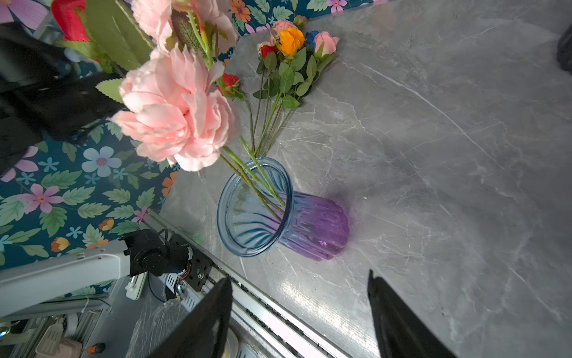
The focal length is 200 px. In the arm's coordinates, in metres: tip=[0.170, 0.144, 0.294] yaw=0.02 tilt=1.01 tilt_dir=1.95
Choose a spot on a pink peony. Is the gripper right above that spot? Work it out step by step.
Pink peony: pixel (181, 120)
Spot straight below the gripper: (385, 277)
Offset right in the image: about -0.053 m
Offset up in the image: about 0.083 m
Image right, in the arm's axes = (cos(yaw), sin(yaw)) = (cos(0.02), sin(0.02)) = (1.000, 0.020)
Image up, in the arm's axes = (-sin(yaw), cos(yaw)) = (-0.020, 1.000)
Move = offset right * image right + offset up * image up = -0.053 * (1.000, 0.020) + 0.083 * (-0.020, 1.000) = (-0.055, 0.082) m
Goal = tip + move = (0.170, 0.144) + (-0.055, 0.082) = (0.115, 0.226) m
Length of the move = sqrt((-0.055)^2 + 0.082^2) = 0.099 m
Lined up (within 0.02 m)? 0.099 >= 0.02, so no
